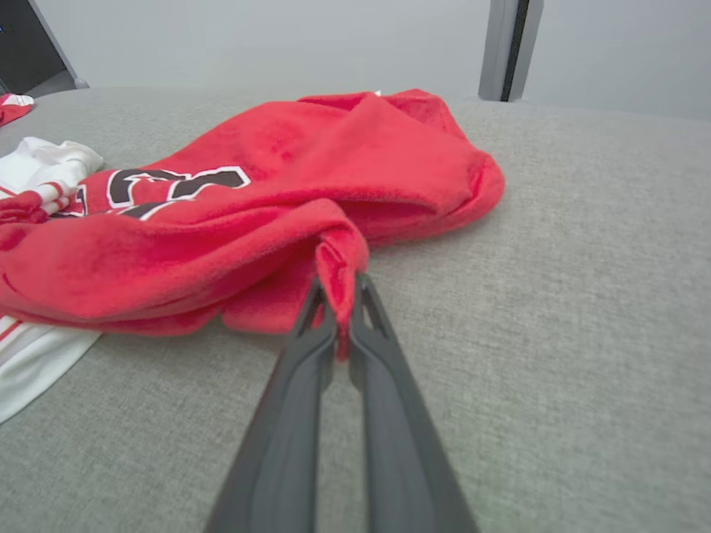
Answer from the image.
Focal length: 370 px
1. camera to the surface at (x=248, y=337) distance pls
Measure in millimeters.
About 148 mm
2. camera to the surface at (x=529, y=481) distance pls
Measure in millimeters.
About 108 mm
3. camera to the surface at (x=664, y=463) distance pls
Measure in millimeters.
About 107 mm
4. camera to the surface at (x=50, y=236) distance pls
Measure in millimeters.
About 123 mm
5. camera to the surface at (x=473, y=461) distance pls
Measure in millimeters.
About 113 mm
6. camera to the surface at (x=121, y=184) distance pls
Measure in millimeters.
About 173 mm
